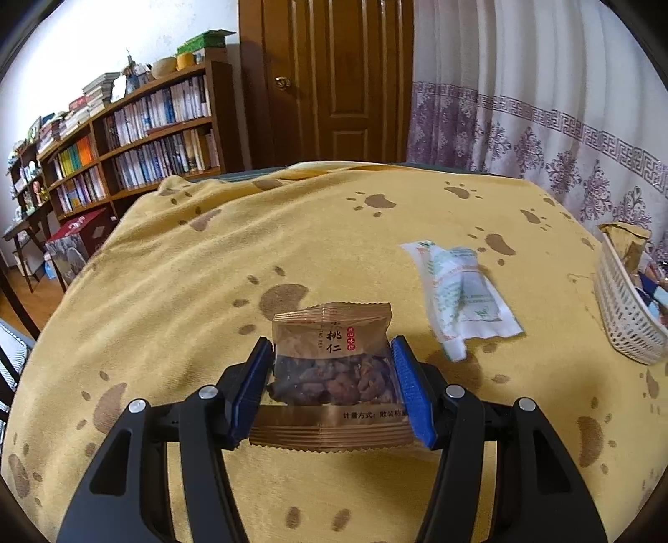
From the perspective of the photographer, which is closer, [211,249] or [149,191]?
[211,249]

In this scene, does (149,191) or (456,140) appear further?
(149,191)

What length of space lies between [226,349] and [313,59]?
1275 millimetres

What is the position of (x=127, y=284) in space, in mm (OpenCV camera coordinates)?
(-205, 9, 197)

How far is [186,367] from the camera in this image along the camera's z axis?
5.83 inches

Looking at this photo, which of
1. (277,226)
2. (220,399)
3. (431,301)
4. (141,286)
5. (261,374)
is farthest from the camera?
(277,226)

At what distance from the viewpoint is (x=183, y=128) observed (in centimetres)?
86.9

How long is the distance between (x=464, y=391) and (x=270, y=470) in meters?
0.110

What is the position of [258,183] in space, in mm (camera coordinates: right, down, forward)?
(-102, -127, 332)

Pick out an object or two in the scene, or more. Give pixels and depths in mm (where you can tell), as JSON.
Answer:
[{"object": "white basket", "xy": [623, 317]}, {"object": "brown walnut packet", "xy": [332, 366], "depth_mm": 104}, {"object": "yellow paw-print cloth", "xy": [208, 293], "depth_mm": 198}, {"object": "wooden door", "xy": [334, 75], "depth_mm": 936}]

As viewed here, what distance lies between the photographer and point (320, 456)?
0.116 metres

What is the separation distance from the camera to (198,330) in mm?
171

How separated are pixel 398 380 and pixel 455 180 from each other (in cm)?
40.8

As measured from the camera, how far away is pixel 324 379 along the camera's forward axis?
0.327 ft

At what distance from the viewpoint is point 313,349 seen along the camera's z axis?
11.4 centimetres

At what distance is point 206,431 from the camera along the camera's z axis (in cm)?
5.5

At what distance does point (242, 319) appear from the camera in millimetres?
184

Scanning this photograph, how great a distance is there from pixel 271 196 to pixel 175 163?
1.095m
